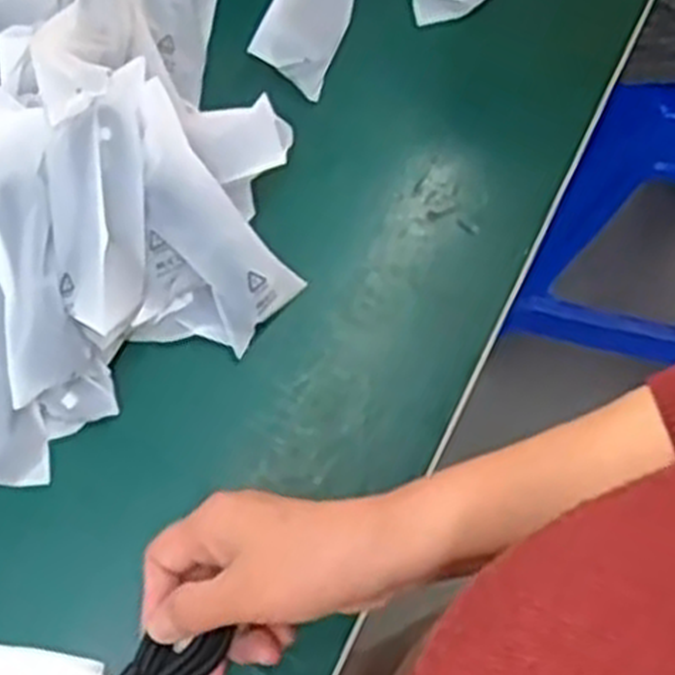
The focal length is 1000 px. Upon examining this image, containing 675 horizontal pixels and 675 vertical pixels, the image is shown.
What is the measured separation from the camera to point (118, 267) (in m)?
0.52

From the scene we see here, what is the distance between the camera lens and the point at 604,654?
22.1cm

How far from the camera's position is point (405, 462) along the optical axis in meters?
0.59

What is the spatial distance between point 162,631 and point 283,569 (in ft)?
0.23

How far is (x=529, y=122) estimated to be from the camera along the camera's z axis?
73.1 cm

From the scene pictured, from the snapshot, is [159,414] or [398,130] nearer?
[159,414]

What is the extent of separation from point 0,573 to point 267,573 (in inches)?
6.99

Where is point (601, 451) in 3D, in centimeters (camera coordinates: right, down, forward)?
(10.5, 4.5, 42.5)

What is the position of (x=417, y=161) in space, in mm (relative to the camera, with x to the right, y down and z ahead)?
(50, -113, 651)

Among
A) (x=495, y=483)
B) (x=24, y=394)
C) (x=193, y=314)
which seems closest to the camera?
(x=495, y=483)

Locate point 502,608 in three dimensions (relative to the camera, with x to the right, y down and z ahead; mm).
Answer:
(37, 63, 242)

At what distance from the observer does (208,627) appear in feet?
1.43

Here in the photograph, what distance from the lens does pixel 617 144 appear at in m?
0.99

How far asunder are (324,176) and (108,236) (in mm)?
165

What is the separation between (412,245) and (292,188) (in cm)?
8.2

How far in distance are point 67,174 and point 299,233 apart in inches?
5.95

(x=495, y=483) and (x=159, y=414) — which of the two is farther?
(x=159, y=414)

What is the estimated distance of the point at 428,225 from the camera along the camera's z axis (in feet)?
2.06

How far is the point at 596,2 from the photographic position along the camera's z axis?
754mm

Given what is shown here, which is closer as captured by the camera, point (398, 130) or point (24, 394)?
point (24, 394)

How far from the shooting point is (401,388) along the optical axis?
59.6cm

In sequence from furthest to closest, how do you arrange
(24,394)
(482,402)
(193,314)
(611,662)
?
1. (482,402)
2. (193,314)
3. (24,394)
4. (611,662)

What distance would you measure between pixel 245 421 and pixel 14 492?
0.434 ft
